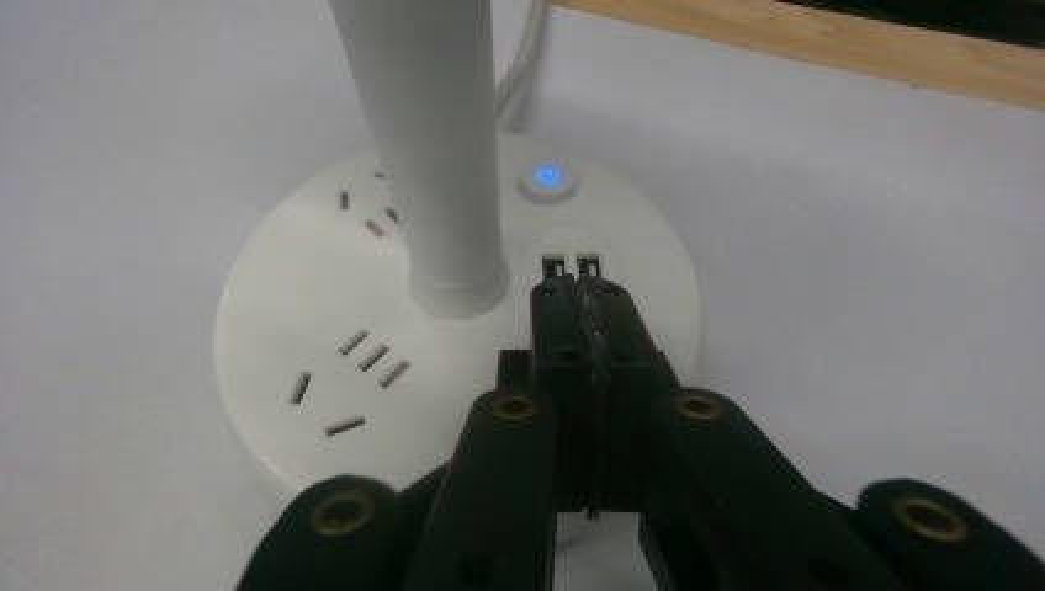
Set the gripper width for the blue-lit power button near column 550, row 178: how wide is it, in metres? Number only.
0.015
